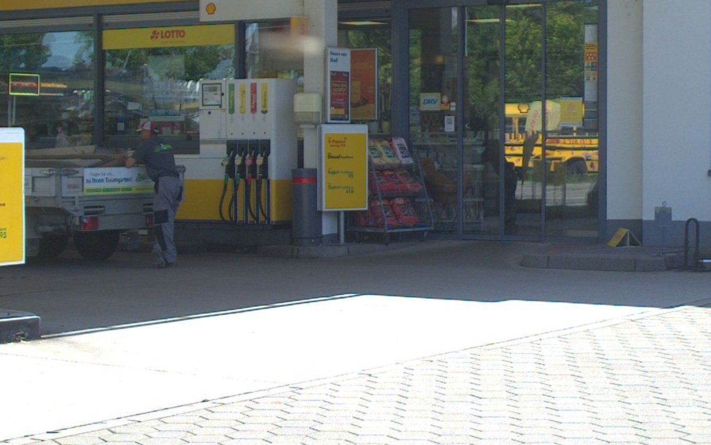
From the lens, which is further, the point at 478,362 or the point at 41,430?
the point at 478,362

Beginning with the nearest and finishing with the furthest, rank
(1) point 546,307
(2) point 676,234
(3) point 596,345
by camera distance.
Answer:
(3) point 596,345, (1) point 546,307, (2) point 676,234

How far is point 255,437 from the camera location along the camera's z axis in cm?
1007

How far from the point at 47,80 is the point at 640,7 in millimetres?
10748

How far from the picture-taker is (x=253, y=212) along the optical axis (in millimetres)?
23686

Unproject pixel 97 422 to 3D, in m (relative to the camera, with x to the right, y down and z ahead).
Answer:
(-1.39, 1.07, 10.66)

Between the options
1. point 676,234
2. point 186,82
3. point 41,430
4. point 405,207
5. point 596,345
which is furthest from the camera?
point 186,82

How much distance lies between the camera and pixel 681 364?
12728 mm

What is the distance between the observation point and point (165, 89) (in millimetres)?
31939

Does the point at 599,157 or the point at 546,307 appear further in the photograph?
the point at 599,157

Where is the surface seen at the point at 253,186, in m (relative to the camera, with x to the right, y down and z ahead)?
(-1.22, -0.42, 23.69)

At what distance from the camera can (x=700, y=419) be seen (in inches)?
418

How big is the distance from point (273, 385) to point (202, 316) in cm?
416

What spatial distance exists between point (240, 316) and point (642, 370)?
14.8 ft

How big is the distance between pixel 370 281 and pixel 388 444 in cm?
938

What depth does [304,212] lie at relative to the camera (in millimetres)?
23536

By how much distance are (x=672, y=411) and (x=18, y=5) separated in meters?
18.4

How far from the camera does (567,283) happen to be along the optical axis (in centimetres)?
1896

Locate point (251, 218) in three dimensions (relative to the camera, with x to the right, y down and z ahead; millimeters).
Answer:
(-1251, -45, 23701)

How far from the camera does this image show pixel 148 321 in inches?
616

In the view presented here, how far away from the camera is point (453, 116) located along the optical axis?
2860 centimetres

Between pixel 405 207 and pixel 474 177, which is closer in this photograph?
pixel 405 207

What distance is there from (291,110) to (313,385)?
37.7 ft
